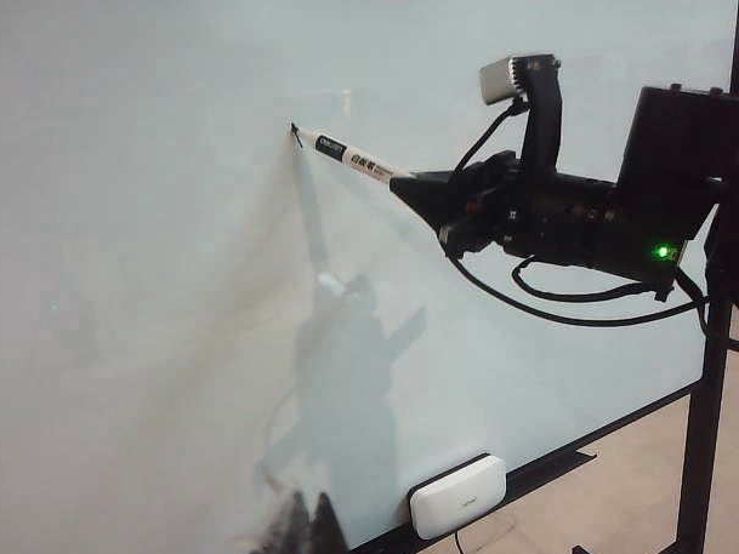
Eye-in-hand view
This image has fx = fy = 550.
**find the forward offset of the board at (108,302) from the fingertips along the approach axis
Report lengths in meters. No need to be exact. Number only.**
0.31

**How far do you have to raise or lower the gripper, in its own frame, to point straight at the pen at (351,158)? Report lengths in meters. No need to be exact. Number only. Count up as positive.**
-0.05

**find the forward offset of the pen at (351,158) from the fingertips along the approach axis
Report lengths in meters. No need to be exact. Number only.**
0.39

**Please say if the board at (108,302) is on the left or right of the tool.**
left

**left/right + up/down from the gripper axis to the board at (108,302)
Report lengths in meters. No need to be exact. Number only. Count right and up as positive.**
-0.19, -0.14

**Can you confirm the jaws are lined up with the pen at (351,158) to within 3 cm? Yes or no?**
No

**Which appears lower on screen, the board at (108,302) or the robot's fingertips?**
The robot's fingertips

